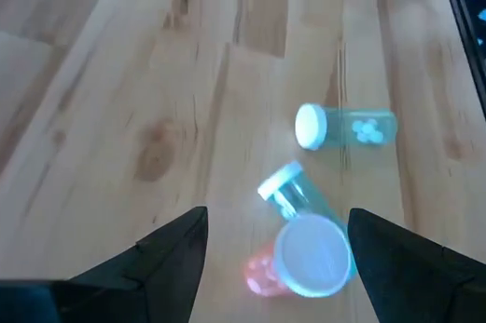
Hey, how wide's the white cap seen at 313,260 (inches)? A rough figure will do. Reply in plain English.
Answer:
The physical width of the white cap seen at 313,260 comes out to 1 in.
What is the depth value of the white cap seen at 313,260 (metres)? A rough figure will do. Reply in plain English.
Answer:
The estimated depth of the white cap seen at 313,260 from the camera is 0.10 m.
